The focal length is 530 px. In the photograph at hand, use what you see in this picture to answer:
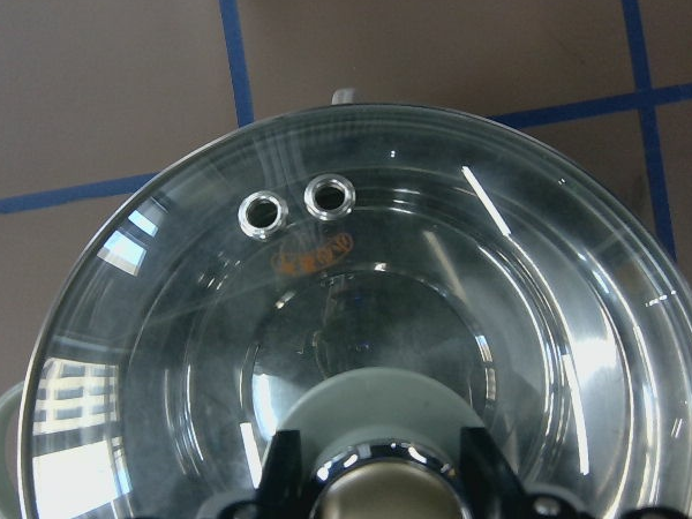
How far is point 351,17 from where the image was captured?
1.026ft

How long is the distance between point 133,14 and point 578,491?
13.52 inches

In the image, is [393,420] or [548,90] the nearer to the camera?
[393,420]

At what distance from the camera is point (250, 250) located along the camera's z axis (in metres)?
0.235

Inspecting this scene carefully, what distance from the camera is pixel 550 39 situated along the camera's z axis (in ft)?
1.026

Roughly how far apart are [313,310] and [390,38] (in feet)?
0.553

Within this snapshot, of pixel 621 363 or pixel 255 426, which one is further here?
pixel 255 426

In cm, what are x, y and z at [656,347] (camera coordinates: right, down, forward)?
(11.1, 3.2, 19.0)

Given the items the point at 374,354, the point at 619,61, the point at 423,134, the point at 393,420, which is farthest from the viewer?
the point at 619,61

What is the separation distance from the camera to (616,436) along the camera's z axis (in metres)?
0.215

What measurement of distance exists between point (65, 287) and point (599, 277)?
0.193 meters

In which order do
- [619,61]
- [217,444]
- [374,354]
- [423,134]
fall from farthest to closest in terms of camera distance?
[619,61], [374,354], [217,444], [423,134]

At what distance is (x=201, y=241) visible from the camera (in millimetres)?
215

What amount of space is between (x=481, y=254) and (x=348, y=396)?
11.8cm

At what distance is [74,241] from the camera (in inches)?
12.44

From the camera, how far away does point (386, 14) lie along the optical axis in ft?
1.026

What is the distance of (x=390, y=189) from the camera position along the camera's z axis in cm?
22.2

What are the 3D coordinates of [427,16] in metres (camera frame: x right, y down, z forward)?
(0.048, -0.143, 0.313)

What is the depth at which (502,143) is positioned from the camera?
0.186 m

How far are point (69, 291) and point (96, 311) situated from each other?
14 mm

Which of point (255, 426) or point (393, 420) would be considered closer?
point (393, 420)

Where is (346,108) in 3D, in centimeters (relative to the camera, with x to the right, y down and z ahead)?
(0.0, -5.3, 18.8)

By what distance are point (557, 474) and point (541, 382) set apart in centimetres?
4.1
